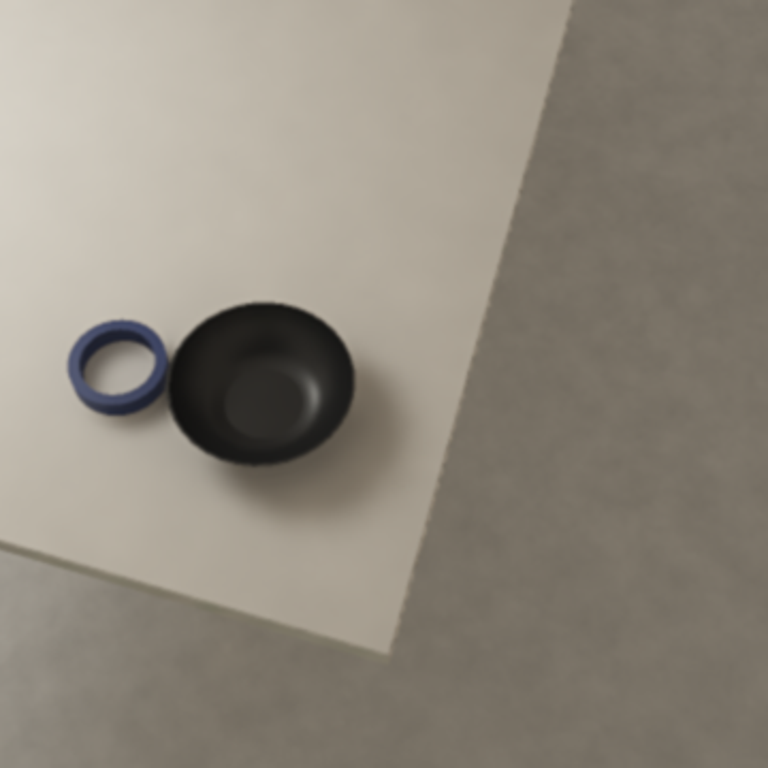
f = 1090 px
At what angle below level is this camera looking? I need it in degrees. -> 60°.
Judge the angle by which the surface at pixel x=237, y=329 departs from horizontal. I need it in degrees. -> 52°.
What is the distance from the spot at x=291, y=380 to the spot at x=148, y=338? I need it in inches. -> 6 inches.
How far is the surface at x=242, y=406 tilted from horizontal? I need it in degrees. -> 0°.
